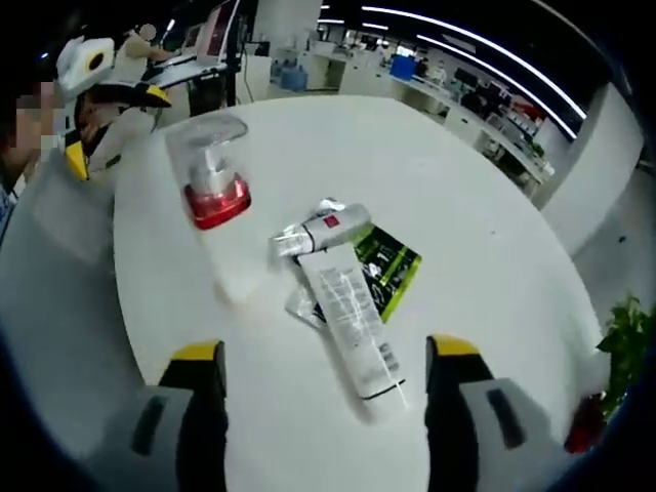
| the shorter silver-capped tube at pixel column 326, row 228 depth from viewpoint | 22.9 centimetres |
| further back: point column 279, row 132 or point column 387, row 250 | point column 279, row 132 |
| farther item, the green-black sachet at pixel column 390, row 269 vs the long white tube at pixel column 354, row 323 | the green-black sachet |
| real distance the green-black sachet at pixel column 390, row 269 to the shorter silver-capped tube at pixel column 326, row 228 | 9.1 centimetres |
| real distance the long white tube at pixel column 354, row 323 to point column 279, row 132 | 41.1 centimetres |
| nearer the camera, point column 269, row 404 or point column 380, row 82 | point column 269, row 404 |
